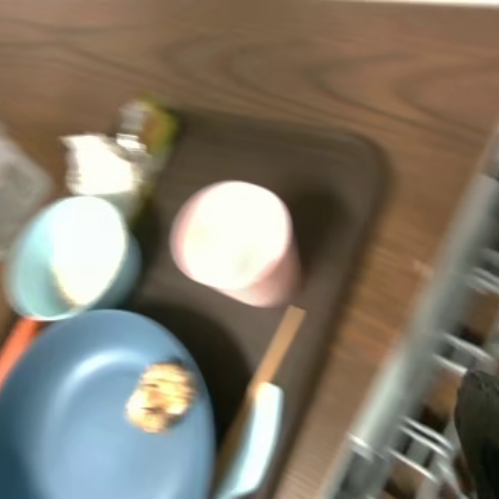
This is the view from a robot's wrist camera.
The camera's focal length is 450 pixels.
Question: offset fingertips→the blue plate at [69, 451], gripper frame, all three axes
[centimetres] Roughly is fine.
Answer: 13 cm to the left, 24 cm down and 20 cm forward, relative to the hand.

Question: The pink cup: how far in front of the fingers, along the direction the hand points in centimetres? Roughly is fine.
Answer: I'd say 24 cm.

